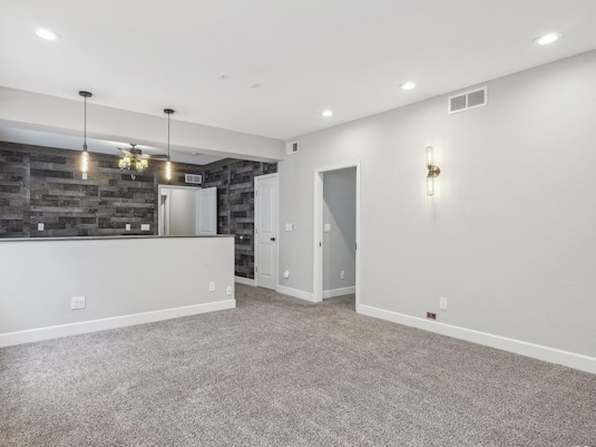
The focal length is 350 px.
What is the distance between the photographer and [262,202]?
6796mm

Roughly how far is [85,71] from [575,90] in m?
4.55

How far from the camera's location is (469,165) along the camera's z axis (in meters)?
3.83

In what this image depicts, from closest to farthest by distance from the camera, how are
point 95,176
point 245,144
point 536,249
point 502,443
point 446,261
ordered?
point 502,443, point 536,249, point 446,261, point 245,144, point 95,176

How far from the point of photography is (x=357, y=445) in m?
2.02

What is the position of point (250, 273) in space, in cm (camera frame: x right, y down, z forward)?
(-101, 104, 721)

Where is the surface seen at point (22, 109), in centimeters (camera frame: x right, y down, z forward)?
(-308, -127, 380)

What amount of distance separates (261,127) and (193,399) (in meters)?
3.98

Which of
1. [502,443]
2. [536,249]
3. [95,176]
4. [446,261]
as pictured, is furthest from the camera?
[95,176]

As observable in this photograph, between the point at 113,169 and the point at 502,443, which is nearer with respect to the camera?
the point at 502,443

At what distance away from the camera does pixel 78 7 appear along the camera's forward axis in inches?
92.9

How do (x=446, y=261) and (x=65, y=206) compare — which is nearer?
(x=446, y=261)

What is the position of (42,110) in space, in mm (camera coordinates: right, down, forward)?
(-2941, -1296, 3917)

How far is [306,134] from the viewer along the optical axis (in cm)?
576

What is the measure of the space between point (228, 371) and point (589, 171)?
11.7 feet

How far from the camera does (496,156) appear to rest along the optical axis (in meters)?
3.62

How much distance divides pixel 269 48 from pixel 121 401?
9.82 feet

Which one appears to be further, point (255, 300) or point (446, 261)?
point (255, 300)

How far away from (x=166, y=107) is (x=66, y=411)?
345cm

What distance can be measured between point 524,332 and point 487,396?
1.16 metres

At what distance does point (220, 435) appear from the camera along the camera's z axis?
2.10 meters

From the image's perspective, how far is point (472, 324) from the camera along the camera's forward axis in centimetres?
380

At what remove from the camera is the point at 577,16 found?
8.31 feet
